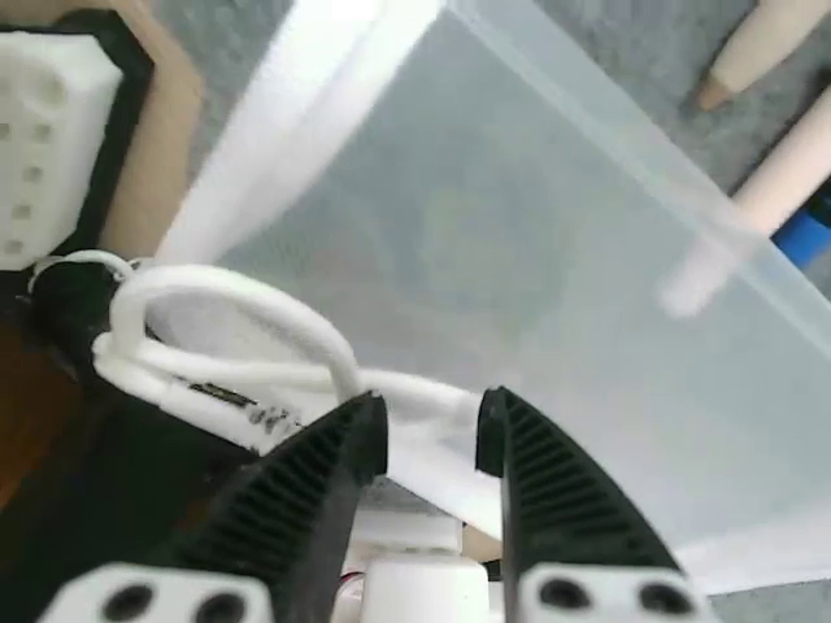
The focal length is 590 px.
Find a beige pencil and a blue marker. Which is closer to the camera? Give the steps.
Beige pencil: at (774, 29), depth: about 11.5 cm
Blue marker: at (803, 236), depth: about 14.5 cm
Compare the depths: 11.5 < 14.5
Closer to the camera: beige pencil
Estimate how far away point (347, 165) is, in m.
0.14
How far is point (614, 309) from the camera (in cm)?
16.8
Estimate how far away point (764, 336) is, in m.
0.17
